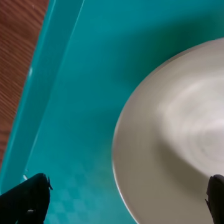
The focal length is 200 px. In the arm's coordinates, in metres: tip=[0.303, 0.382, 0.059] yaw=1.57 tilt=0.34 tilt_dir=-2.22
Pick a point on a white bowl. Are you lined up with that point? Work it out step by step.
White bowl: at (223, 125)
Where the gripper would land: (151, 139)
Error right in the image ≈ 0.050 m
Error up in the image ≈ 0.016 m
Image right, in the arm's axes = (cos(yaw), sin(yaw)) = (cos(1.57), sin(1.57)) = (0.001, 1.000)
Image up, in the arm's axes = (-sin(yaw), cos(yaw)) = (-1.000, 0.001)
Move = error right × image right + error up × image up = 0.050 × (0.001, 1.000) + 0.016 × (-1.000, 0.001) = (-0.016, 0.050) m
Target = tip + move = (0.303, 0.382) + (-0.016, 0.050) = (0.287, 0.432) m
Distance to move = √((-0.016)² + 0.050²) = 0.052 m
Lined up (within 0.02 m)? 0.052 ≥ 0.02, so no
